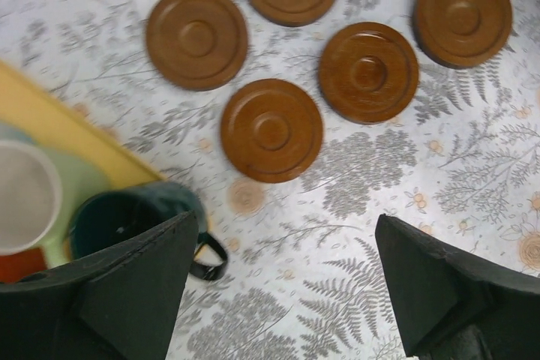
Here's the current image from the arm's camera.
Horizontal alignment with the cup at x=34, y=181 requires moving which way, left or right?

left

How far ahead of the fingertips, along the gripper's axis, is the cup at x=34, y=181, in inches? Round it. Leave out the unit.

4

